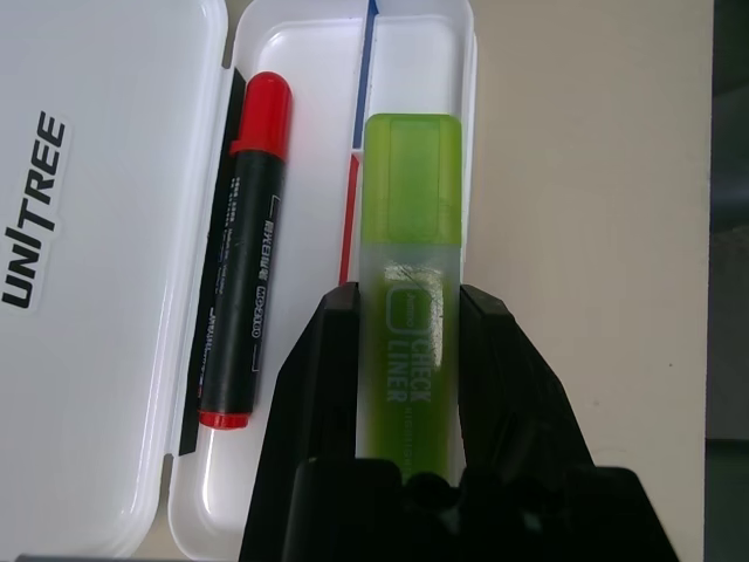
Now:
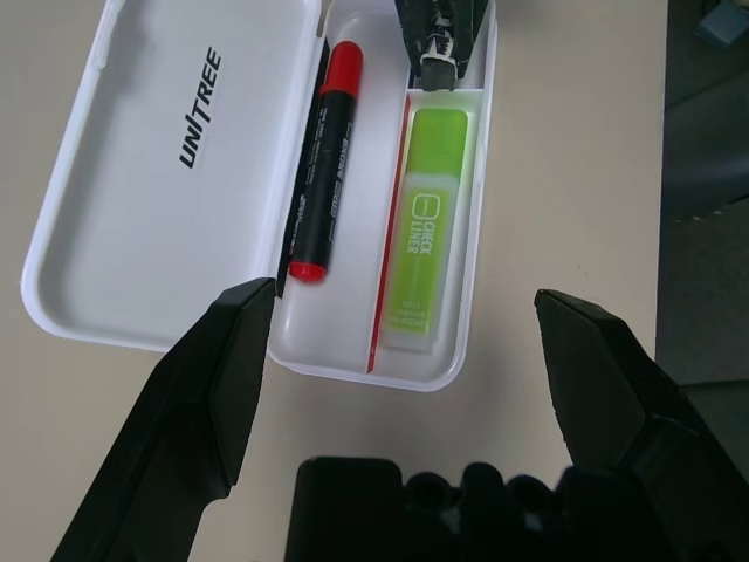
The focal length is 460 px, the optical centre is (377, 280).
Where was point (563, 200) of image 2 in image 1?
[572, 309]
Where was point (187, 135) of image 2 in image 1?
[13, 259]
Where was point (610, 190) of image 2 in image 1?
[637, 294]
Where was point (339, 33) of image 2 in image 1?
[257, 60]
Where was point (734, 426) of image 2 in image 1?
out of view
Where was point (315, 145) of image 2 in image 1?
[225, 235]
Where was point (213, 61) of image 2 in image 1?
[51, 133]
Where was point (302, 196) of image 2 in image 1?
[211, 311]
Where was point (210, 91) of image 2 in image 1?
[49, 182]
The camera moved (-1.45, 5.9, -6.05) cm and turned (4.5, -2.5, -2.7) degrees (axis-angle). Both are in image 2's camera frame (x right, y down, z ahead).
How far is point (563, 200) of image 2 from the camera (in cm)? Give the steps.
In image 1: (572, 309)
Lens distortion: small
Without the rotation = (572, 309) rotated by (-4.5, 2.5, 2.7) degrees = (596, 356)
Disparity in y = 356 - 200 = 156 px
Pixels from centre = 356 - 280 = 76 px
Depth = (focal length * move down - pixels from centre * move ahead) / disparity = (460 * 5.9 - 76 * (-6.05)) / 156 = (2714 - (-459.8)) / 156 = 3173.8 / 156 = 20.3 cm
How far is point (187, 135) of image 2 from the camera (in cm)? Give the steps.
In image 1: (13, 259)
Lens distortion: too large to triangulate
Estimated depth ≈ 18.5 cm
